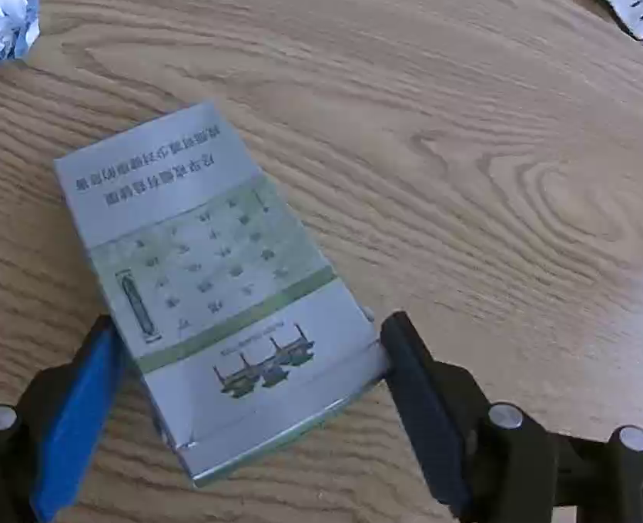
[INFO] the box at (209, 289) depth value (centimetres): 10.6
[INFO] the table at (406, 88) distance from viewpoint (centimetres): 19.1
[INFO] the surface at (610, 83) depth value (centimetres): 24.2
